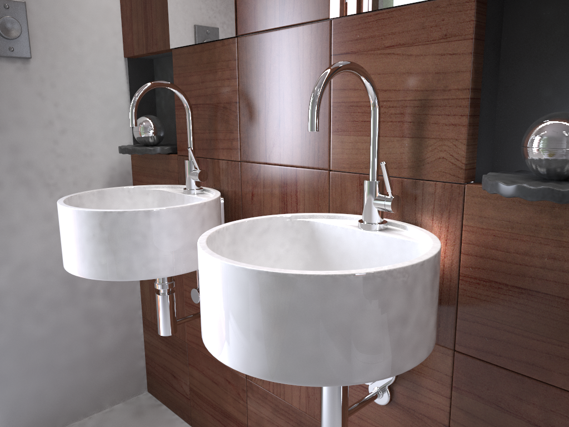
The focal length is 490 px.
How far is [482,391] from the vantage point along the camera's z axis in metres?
0.90

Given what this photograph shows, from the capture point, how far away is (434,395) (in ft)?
3.22

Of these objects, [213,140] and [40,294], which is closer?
[213,140]

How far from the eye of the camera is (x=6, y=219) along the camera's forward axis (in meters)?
1.52

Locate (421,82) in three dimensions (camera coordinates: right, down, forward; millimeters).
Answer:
(251, -241, 902)

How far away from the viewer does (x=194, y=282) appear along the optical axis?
1573mm

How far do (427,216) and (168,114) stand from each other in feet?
3.72

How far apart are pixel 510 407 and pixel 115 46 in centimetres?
156

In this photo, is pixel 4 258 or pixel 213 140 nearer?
pixel 213 140

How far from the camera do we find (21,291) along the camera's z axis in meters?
1.58

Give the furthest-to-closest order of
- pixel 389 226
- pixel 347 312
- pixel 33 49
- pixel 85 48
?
pixel 85 48
pixel 33 49
pixel 389 226
pixel 347 312

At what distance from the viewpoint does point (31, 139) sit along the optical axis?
5.04 feet

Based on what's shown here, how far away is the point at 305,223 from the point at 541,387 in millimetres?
522

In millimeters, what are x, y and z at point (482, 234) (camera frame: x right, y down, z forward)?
(345, 36, 861)

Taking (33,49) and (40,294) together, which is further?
(40,294)

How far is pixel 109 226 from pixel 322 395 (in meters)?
0.59

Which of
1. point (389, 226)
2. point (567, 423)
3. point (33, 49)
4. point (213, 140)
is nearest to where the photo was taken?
point (567, 423)

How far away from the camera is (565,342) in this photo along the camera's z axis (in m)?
0.79

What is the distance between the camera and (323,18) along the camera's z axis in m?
1.05

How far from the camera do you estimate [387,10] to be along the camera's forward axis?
3.06 feet

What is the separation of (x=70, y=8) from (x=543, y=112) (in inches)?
55.6

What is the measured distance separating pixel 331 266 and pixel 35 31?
1.18 m

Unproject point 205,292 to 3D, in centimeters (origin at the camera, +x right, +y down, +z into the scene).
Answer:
(-12, 12, 78)
